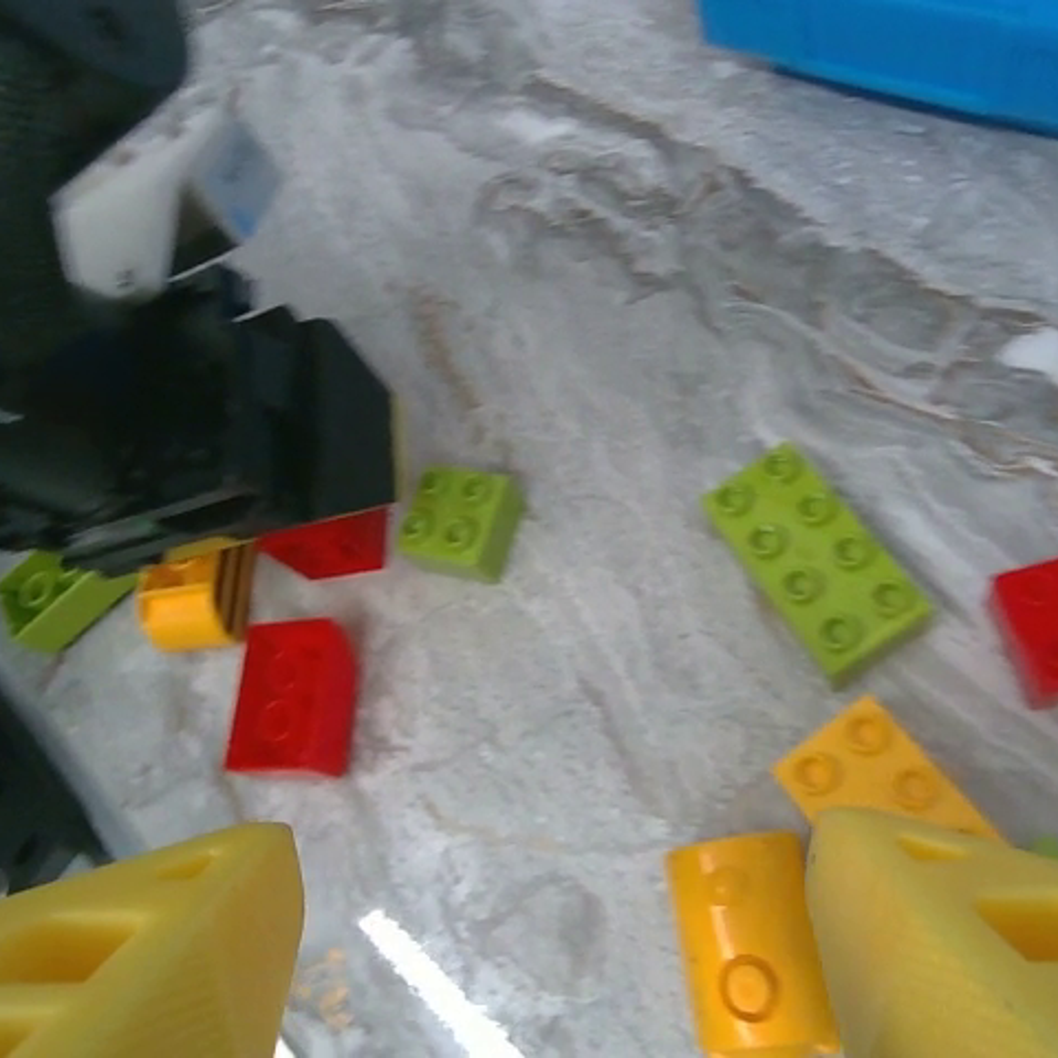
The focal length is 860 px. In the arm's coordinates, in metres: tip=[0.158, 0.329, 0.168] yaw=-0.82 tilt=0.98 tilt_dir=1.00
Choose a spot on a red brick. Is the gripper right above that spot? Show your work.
Red brick: pixel (294, 695)
Going straight down, the gripper lands at: (740, 922)
Error right in the image ~ -0.131 m
Error up in the image ~ 0.071 m
Image right, in the arm's axes = (cos(yaw), sin(yaw)) = (cos(-0.82), sin(-0.82)) = (0.682, -0.731)
Image up, in the arm's axes = (-sin(yaw), cos(yaw)) = (0.731, 0.682)
Move = error right * image right + error up * image up = -0.131 * (0.682, -0.731) + 0.071 * (0.731, 0.682) = (-0.037, 0.144) m
New position = tip + move = (0.158, 0.329) + (-0.037, 0.144) = (0.121, 0.473) m
Length of the move = sqrt((-0.037)**2 + 0.144**2) = 0.149 m
Lined up (within 0.02 m)? 0.149 >= 0.02, so no
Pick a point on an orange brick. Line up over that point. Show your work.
Orange brick: pixel (743, 959)
Going straight down, the gripper lands at: (740, 922)
Error right in the image ~ 0.001 m
Error up in the image ~ -0.008 m
Image right, in the arm's axes = (cos(yaw), sin(yaw)) = (cos(-0.82), sin(-0.82)) = (0.682, -0.731)
Image up, in the arm's axes = (-sin(yaw), cos(yaw)) = (0.731, 0.682)
Move = error right * image right + error up * image up = 0.001 * (0.682, -0.731) + (-0.008) * (0.731, 0.682) = (-0.005, -0.006) m
New position = tip + move = (0.158, 0.329) + (-0.005, -0.006) = (0.153, 0.323) m
Length of the move = sqrt((-0.005)**2 + (-0.006)**2) = 0.008 m
Lined up already (within 0.02 m)? 0.008 < 0.02, so yes
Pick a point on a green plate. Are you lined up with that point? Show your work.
Green plate: pixel (816, 556)
Going straight down, the gripper lands at: (740, 922)
Error right in the image ~ 0.032 m
Error up in the image ~ 0.090 m
Image right, in the arm's axes = (cos(yaw), sin(yaw)) = (cos(-0.82), sin(-0.82)) = (0.682, -0.731)
Image up, in the arm's axes = (-sin(yaw), cos(yaw)) = (0.731, 0.682)
Move = error right * image right + error up * image up = 0.032 * (0.682, -0.731) + 0.090 * (0.731, 0.682) = (0.088, 0.038) m
New position = tip + move = (0.158, 0.329) + (0.088, 0.038) = (0.246, 0.367) m
Length of the move = sqrt(0.088**2 + 0.038**2) = 0.096 m
Lined up (within 0.02 m)? 0.096 >= 0.02, so no
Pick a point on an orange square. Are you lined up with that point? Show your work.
Orange square: pixel (876, 765)
Going straight down, the gripper lands at: (740, 922)
Error right in the image ~ 0.036 m
Error up in the image ~ 0.034 m
Image right, in the arm's axes = (cos(yaw), sin(yaw)) = (cos(-0.82), sin(-0.82)) = (0.682, -0.731)
Image up, in the arm's axes = (-sin(yaw), cos(yaw)) = (0.731, 0.682)
Move = error right * image right + error up * image up = 0.036 * (0.682, -0.731) + 0.034 * (0.731, 0.682) = (0.049, -0.003) m
New position = tip + move = (0.158, 0.329) + (0.049, -0.003) = (0.207, 0.326) m
Length of the move = sqrt(0.049**2 + (-0.003)**2) = 0.049 m
Lined up (within 0.02 m)? 0.049 >= 0.02, so no
